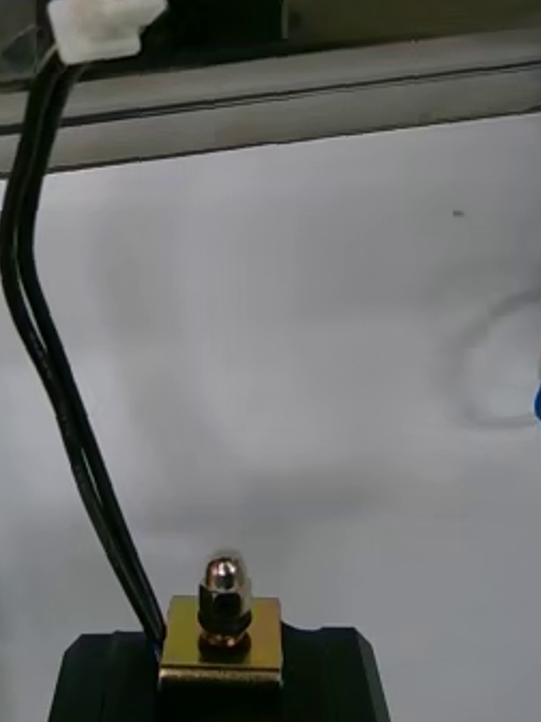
Judging by eye, the point at (518,413) is 4.8 inches from the camera.
Judging by eye, the point at (477,39) is 2.9 inches from the camera.
Judging by eye, the point at (479,506) is 5.0 inches from the camera.
Judging by eye, the point at (428,478) is 4.9 inches from the camera.
Judging by eye, the point at (256,321) is 4.4 inches from the camera.
Judging by eye, the point at (297,347) is 4.5 inches from the camera.
The distance between the lens and the point at (142,190) is 4.0 inches.
The actual distance between the point at (142,190) and the point at (428,478) is close to 2.3 inches.
